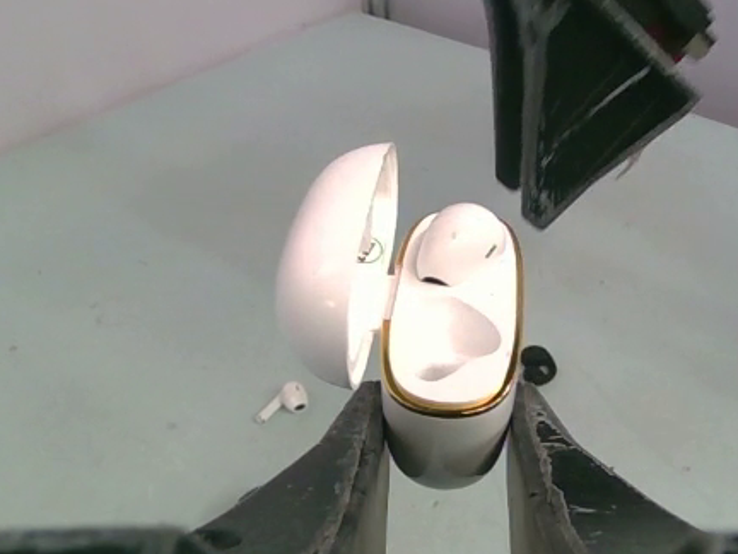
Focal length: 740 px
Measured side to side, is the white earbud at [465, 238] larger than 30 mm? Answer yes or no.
No

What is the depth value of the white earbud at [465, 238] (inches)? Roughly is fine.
Estimated at 5 in.

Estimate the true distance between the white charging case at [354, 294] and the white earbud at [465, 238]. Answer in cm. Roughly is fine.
Around 3 cm.

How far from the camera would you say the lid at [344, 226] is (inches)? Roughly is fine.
4 in.

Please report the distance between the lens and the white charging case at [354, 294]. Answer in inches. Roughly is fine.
I'd say 4 in.

